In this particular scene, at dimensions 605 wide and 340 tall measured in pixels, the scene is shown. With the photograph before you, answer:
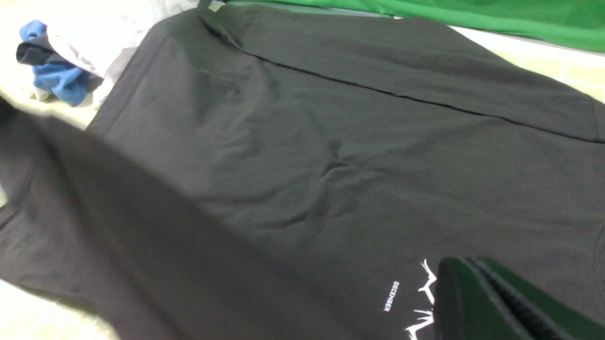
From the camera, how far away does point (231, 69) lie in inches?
24.39

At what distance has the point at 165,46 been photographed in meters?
0.594

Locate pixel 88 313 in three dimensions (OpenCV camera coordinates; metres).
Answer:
(-0.205, 0.125, 0.396)

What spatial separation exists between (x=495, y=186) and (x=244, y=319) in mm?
281

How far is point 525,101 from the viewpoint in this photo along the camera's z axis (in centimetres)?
51.6

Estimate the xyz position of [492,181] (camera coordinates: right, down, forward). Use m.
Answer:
(0.187, 0.003, 0.446)

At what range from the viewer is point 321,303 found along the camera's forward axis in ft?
1.246

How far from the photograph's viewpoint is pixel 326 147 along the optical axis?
49.6cm

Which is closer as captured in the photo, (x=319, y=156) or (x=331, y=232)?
(x=331, y=232)

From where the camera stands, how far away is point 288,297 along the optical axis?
1.266 ft

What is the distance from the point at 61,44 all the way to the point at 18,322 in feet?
1.191

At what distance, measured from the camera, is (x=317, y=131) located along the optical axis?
51.4 cm

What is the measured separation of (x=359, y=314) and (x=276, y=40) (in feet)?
1.454

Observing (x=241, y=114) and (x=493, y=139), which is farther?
(x=241, y=114)

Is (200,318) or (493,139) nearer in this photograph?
(200,318)

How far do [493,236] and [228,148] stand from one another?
30.1 cm

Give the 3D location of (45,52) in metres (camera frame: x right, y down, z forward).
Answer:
(-0.351, -0.166, 0.568)

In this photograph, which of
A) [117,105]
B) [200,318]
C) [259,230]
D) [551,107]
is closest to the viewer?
[200,318]

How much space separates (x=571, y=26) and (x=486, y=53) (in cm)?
11.4

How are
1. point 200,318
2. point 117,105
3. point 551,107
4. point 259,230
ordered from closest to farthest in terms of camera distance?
point 200,318
point 259,230
point 551,107
point 117,105

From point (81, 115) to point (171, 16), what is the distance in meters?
0.191

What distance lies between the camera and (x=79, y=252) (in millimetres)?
427

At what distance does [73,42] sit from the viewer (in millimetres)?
567
